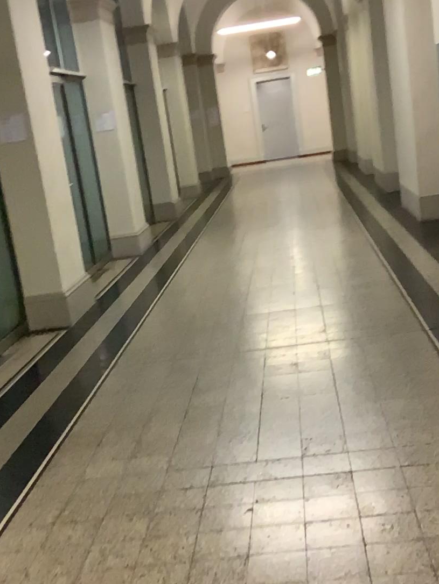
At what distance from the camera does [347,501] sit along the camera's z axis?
10.7ft

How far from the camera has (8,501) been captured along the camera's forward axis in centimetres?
371

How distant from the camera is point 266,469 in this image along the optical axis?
3647mm

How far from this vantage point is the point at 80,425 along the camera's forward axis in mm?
4545

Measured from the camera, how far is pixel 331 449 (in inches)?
148

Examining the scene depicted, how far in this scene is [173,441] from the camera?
4126mm

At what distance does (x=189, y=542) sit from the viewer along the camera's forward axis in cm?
312

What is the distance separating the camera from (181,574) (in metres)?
2.90
